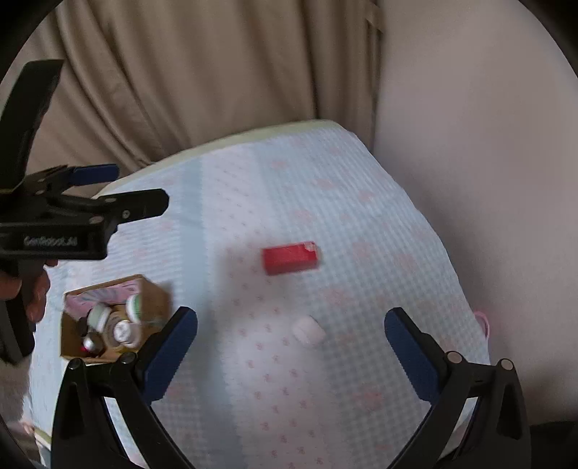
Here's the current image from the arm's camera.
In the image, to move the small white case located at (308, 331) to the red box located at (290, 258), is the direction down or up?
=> up
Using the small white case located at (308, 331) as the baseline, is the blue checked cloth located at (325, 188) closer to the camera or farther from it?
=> farther
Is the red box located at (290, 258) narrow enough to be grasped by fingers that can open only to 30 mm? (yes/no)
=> no
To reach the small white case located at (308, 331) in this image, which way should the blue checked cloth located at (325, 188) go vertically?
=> down
